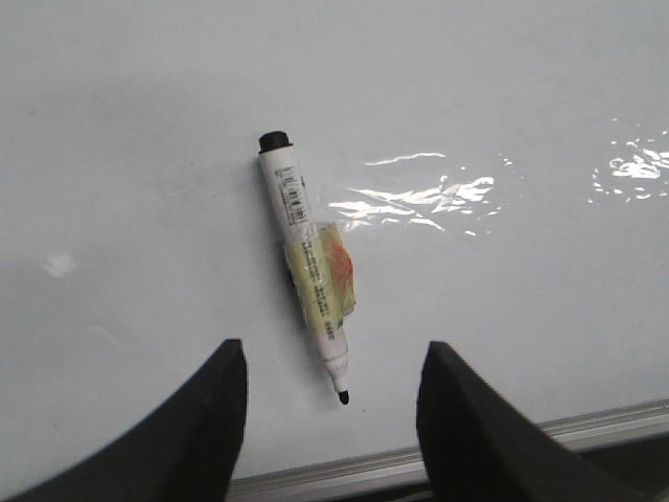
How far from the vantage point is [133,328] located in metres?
0.248

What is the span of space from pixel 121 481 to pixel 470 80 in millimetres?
227

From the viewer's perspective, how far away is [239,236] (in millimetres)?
247

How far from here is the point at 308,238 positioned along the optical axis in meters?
0.226

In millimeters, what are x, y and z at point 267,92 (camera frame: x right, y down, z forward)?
(-32, -64, 239)

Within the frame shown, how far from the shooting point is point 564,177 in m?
0.257

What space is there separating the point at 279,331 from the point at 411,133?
0.116 metres

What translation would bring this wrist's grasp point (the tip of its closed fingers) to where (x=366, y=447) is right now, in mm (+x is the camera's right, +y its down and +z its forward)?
(16, 79, 152)

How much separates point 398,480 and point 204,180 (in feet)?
0.597

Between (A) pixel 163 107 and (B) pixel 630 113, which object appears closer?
(A) pixel 163 107

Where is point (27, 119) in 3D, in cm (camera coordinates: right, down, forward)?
(-13.6, -4.9, 23.1)

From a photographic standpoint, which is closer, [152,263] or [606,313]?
[152,263]

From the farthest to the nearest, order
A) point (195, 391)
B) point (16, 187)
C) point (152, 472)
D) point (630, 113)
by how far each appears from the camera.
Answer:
1. point (630, 113)
2. point (16, 187)
3. point (195, 391)
4. point (152, 472)

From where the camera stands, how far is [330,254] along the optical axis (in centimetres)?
23.6

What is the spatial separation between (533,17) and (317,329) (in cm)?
17.7

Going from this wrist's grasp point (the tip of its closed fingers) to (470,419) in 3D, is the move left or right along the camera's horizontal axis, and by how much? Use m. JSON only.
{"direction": "right", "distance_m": 0.022}

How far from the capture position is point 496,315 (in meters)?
0.264

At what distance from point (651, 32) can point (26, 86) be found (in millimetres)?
291

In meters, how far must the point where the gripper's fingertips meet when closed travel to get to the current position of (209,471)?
0.038

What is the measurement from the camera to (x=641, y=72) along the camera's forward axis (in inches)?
9.96

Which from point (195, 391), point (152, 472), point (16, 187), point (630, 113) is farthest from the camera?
point (630, 113)

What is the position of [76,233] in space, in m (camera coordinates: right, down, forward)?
(-0.119, 0.002, 0.240)

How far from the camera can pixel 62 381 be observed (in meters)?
0.248

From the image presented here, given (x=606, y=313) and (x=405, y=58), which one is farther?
(x=606, y=313)

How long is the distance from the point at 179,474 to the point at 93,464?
11 millimetres

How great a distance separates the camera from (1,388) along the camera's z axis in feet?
0.808

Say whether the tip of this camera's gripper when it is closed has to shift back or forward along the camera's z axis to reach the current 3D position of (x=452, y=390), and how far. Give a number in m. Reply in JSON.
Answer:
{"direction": "back", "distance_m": 0.024}
